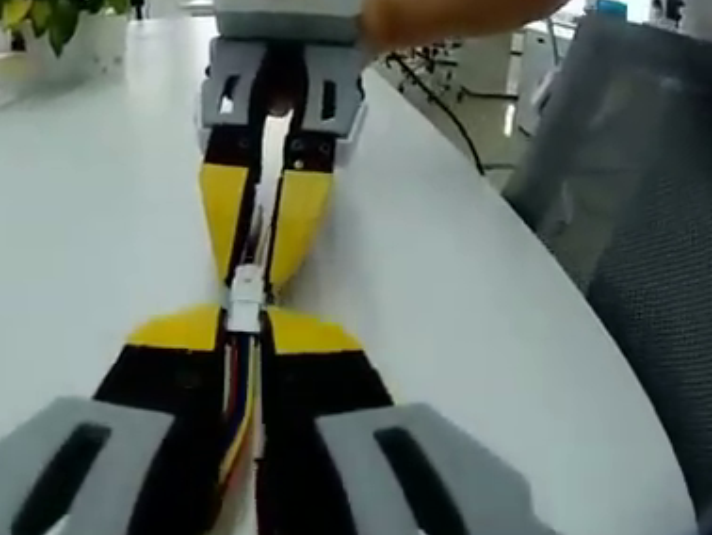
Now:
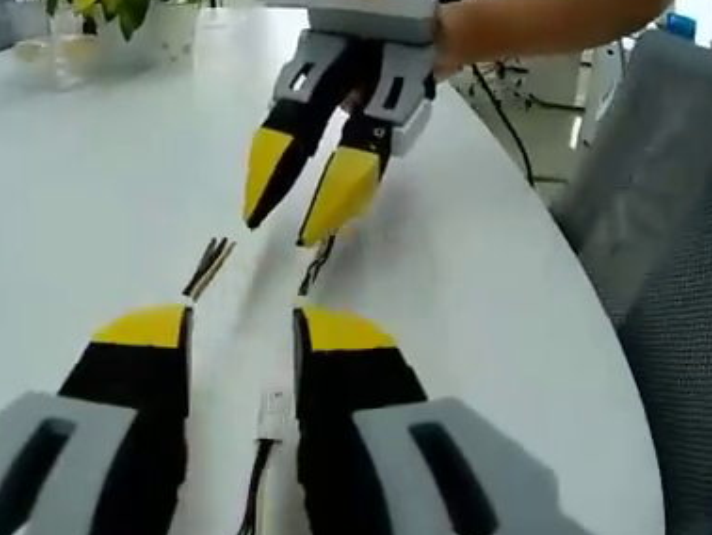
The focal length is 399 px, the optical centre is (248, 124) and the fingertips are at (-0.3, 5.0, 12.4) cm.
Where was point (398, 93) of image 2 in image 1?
[333, 100]
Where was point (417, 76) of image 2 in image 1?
[348, 79]
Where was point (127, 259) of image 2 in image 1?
[82, 278]
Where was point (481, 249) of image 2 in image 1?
[436, 242]
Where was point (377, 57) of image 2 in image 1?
[300, 60]
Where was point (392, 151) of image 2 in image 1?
[337, 162]
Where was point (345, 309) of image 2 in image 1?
[310, 311]
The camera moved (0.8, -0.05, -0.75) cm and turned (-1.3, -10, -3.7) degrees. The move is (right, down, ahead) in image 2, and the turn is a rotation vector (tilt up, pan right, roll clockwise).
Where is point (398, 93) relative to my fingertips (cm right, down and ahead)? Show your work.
Same point in image 1: (333, 100)
Lens distortion: too large to triangulate
Depth by eye ≈ 19.7 cm
Right of the camera ≈ 7.8 cm
Down from the camera ≈ -1.6 cm
Offset = (right, down, depth) − fingertips = (7.8, -1.6, 19.7) − (-0.3, 5.0, 12.4) = (8.1, -6.6, 7.3) cm
Between the fingers? no
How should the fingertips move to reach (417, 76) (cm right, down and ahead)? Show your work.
Same point in image 1: (348, 79)
Lens distortion: too large to triangulate
Depth by eye ≈ 20.0 cm
Right of the camera ≈ 9.1 cm
Down from the camera ≈ -2.6 cm
Offset = (right, down, depth) − fingertips = (9.1, -2.6, 20.0) − (-0.3, 5.0, 12.4) = (9.4, -7.6, 7.6) cm
Between the fingers? no
